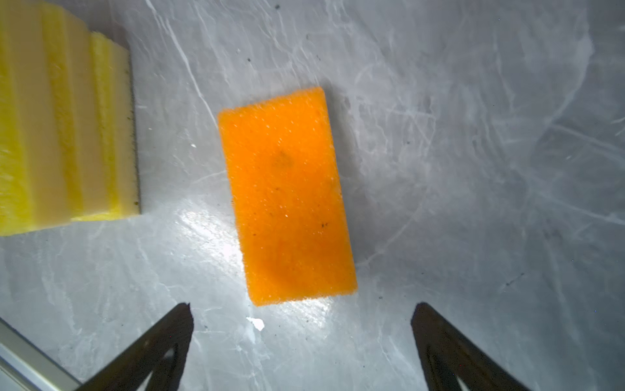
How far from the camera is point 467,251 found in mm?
142

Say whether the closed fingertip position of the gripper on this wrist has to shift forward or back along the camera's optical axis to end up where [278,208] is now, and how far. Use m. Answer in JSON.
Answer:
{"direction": "forward", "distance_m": 0.037}

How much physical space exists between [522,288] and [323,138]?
0.507 ft

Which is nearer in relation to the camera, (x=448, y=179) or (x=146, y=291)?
(x=448, y=179)

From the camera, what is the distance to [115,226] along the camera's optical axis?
0.556 ft

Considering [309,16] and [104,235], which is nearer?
[309,16]

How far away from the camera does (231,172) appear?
13.6 centimetres

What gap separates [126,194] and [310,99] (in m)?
0.143

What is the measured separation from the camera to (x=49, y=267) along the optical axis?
17.6 cm

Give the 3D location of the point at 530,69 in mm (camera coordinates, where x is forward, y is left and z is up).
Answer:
(135, -138, 70)

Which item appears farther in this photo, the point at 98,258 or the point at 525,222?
the point at 98,258

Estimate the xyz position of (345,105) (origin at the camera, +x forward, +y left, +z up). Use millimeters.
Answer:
(148, -27, 54)

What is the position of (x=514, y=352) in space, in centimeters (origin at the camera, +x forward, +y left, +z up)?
(14.1, -13.4, -9.7)

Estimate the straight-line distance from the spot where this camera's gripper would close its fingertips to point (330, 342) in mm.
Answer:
78

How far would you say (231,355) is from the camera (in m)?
0.162

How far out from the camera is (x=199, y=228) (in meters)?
0.162

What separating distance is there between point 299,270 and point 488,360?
0.088 metres

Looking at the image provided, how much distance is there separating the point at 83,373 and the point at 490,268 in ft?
1.024

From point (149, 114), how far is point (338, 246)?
0.163 meters

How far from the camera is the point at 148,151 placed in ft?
0.541

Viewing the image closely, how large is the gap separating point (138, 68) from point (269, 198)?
0.141 m

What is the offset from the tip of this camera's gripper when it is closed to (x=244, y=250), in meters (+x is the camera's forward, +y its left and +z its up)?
(0.040, 0.039, 0.017)

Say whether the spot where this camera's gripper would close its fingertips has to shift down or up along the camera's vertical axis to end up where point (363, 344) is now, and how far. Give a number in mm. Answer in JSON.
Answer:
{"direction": "down", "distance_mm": 48}

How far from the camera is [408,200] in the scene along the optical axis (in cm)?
14.5

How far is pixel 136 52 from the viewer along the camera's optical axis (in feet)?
0.538
